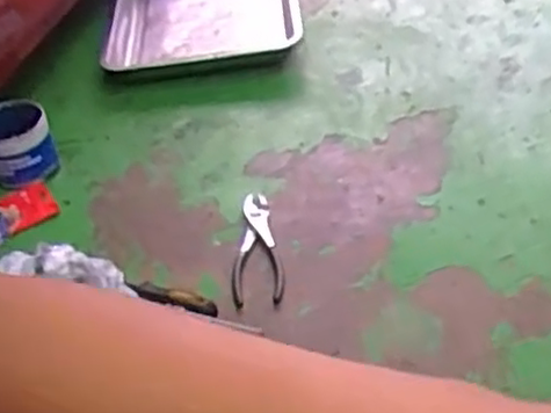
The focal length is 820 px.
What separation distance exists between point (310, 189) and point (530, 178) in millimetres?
317

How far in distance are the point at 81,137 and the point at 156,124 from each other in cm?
12.4

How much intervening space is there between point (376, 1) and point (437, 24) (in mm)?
133

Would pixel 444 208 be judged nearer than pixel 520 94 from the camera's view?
Yes

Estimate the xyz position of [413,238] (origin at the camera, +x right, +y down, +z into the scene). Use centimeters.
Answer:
(18.7, 4.3, 109.6)

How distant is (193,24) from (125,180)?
397 millimetres

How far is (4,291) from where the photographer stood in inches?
12.38

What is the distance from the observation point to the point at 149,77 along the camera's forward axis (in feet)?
4.71

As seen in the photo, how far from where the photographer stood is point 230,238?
1.14 metres

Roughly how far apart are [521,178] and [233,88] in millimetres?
508

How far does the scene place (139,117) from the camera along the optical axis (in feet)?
4.52

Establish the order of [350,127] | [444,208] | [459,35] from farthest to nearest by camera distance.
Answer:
[459,35], [350,127], [444,208]

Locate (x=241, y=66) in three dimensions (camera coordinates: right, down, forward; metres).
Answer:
(-0.057, -0.238, 1.406)

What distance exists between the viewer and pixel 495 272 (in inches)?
40.99

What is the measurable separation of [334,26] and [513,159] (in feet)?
1.80

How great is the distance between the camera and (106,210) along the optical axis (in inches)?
48.46

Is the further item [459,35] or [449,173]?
[459,35]

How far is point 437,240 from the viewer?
1087 millimetres

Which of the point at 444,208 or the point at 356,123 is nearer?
the point at 444,208

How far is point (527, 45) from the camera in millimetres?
1368

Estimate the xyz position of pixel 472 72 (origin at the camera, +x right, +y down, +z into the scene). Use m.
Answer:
(0.322, -0.219, 1.328)

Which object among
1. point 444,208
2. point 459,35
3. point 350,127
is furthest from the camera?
point 459,35

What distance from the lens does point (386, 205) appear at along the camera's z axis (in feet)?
3.75
